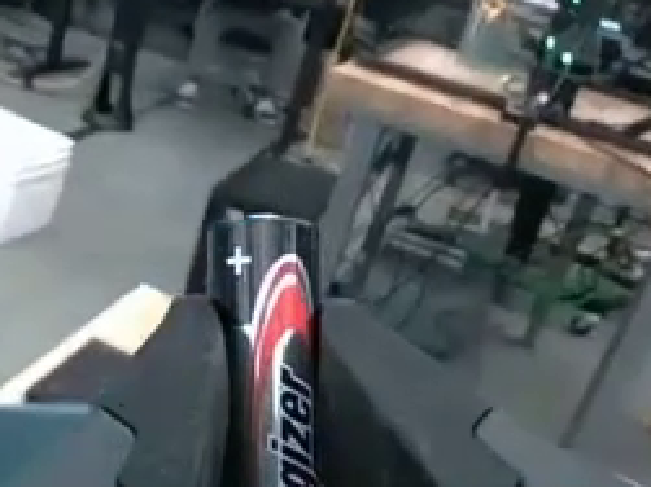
Work out how far the spot at pixel (501,330) is from the spot at pixel (379,138). (in m) 1.19
How far back from the lens is the spot at pixel (379,138), in m? 1.60
Quick one: the spot at pixel (268,68) or the spot at pixel (501,330), which is farther out from the camera? spot at pixel (268,68)
As seen in the photo, which lies farther from the camera: the spot at pixel (73,268) or the spot at pixel (86,14)? spot at pixel (86,14)
From the camera's viewpoint, is the spot at pixel (403,415) closer in than the spot at pixel (315,55)? (Y/N) Y
Please determine how far apart the spot at pixel (73,268) and the spot at pixel (86,14) are. (in m) 2.35
